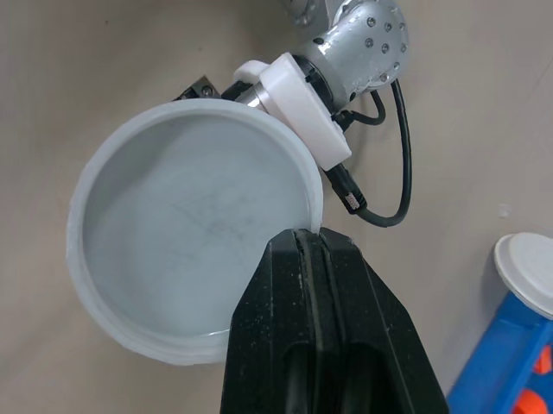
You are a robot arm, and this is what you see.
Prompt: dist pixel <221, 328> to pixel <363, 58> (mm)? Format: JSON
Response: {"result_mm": 157}

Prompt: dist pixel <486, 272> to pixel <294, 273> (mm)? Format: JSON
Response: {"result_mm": 391}

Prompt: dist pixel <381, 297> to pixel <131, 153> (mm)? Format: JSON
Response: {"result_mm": 75}

